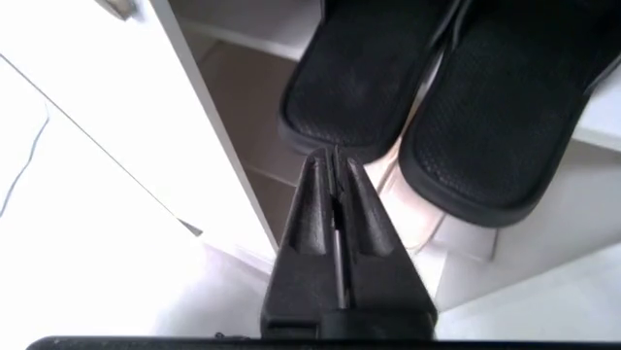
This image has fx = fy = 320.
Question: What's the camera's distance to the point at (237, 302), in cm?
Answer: Roughly 73.1 cm.

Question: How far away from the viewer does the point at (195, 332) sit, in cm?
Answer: Roughly 72.6 cm.

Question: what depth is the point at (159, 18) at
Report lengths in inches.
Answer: Roughly 10.0 in.

